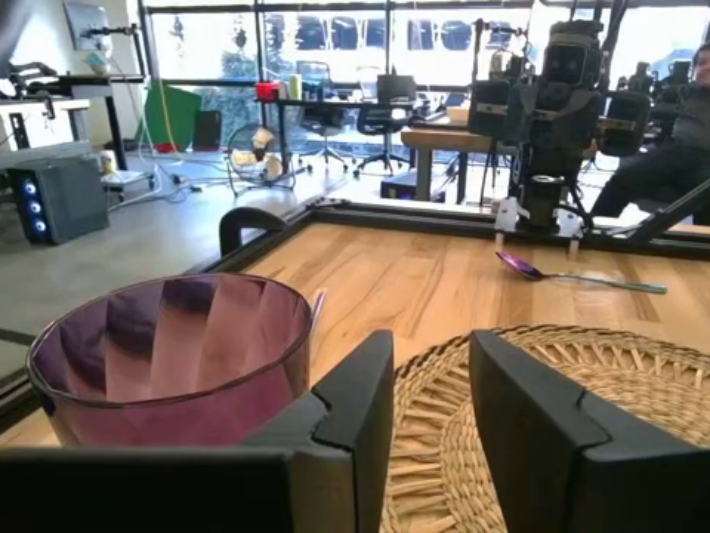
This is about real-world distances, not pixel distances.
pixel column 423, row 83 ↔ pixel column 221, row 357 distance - 4.89 m
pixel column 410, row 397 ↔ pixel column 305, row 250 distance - 0.37 m
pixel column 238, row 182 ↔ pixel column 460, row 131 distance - 3.38 m
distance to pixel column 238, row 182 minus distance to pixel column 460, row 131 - 2.94 m
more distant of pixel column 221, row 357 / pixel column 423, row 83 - pixel column 423, row 83
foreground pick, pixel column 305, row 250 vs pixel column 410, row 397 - pixel column 410, row 397
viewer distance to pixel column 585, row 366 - 0.41 m
